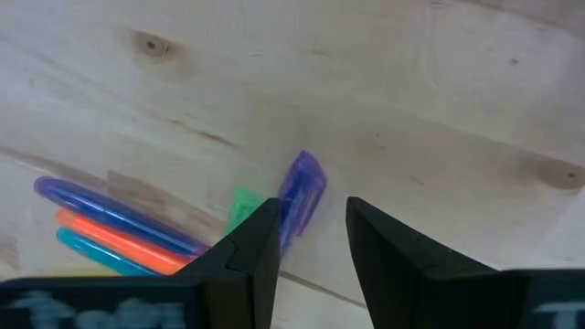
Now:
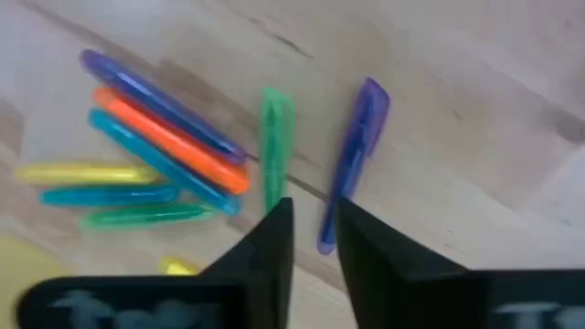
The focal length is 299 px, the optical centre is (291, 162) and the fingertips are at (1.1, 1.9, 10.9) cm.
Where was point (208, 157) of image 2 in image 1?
[170, 260]
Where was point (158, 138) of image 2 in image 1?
[121, 248]
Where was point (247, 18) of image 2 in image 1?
[169, 121]
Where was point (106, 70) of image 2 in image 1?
[60, 194]
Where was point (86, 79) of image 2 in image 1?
[46, 203]
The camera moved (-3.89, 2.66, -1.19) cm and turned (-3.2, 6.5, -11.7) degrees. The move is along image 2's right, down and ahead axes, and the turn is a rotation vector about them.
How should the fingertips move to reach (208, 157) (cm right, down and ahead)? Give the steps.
In image 1: (170, 260)
Lens distortion: small
With the camera's turn undone = (170, 260) rotated by (3.2, -6.5, 11.7) degrees = (114, 216)
Shift in x = 114 − 208 = -94 px
Pixels from centre = 114 − 291 = -177 px
Depth = (focal length × move right − pixels from centre × move ahead) ÷ shift = (299 × (-3.89) − (-177) × (-1.19)) ÷ (-94) = (-1163.11 − 210.63) ÷ (-94) = -1373.74 ÷ (-94) = 14.6 cm
Right of the camera = (x − centre x) × depth ÷ focal length = (208 − 291) × 14.6 ÷ 299 = -4.1 cm
Down from the camera = (y − centre y) × depth ÷ focal length = (157 − 162) × 14.6 ÷ 299 = -0.2 cm
Offset = (right, down, depth) − fingertips = (-4.1, -0.2, 14.6) − (1.1, 1.9, 10.9) = (-5.2, -2.1, 3.7) cm
Between the fingers? no
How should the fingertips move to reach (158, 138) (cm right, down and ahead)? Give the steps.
In image 1: (121, 248)
Lens distortion: small
With the camera's turn undone = (121, 248) rotated by (3.2, -6.5, 11.7) degrees = (62, 194)
Shift in x = 62 − 158 = -96 px
Pixels from centre = 62 − 291 = -229 px
Depth = (focal length × move right − pixels from centre × move ahead) ÷ shift = (299 × (-3.89) − (-229) × (-1.19)) ÷ (-96) = (-1163.11 − 272.51) ÷ (-96) = -1435.62 ÷ (-96) = 15.0 cm
Right of the camera = (x − centre x) × depth ÷ focal length = (158 − 291) × 15.0 ÷ 299 = -6.7 cm
Down from the camera = (y − centre y) × depth ÷ focal length = (138 − 162) × 15.0 ÷ 299 = -1.2 cm
Offset = (right, down, depth) − fingertips = (-6.7, -1.2, 15.0) − (1.1, 1.9, 10.9) = (-7.8, -3.1, 4.1) cm
Between the fingers? no
